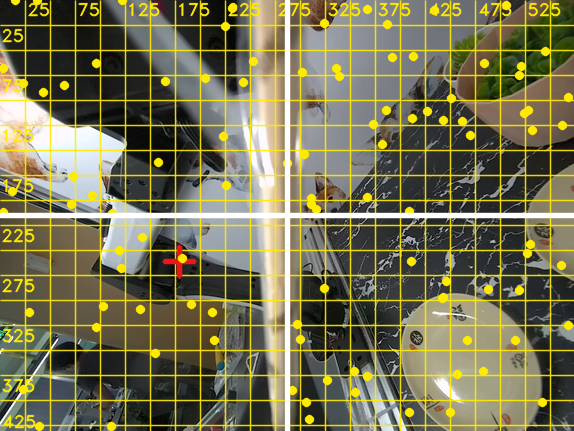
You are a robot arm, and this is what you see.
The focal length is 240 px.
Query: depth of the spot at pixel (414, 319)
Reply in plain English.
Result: That's 0.360 metres.
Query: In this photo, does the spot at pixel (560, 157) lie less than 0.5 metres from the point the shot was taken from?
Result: Yes
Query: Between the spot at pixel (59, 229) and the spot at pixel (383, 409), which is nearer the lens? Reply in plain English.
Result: The spot at pixel (383, 409) is nearer.
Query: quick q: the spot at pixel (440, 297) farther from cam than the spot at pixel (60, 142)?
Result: No
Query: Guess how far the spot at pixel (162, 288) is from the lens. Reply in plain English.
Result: It's roughly 0.385 metres from the lens.
